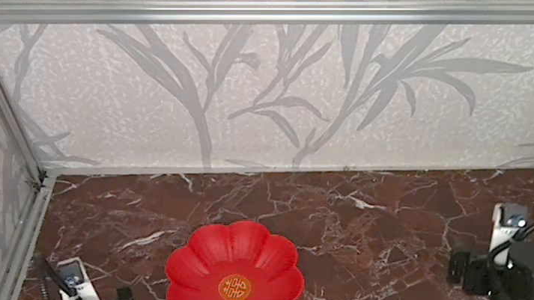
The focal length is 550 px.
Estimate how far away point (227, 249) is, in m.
1.08
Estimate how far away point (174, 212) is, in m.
1.17
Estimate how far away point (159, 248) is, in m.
1.11
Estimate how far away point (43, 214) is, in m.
1.18
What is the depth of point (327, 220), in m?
1.16
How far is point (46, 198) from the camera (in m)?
1.21
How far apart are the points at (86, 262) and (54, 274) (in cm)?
35.9
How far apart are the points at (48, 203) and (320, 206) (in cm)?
58.9
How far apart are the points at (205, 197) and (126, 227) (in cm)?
17.9
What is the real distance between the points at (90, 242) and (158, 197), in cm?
17.4
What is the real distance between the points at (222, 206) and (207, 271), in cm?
17.4
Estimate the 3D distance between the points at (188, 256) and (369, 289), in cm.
35.2
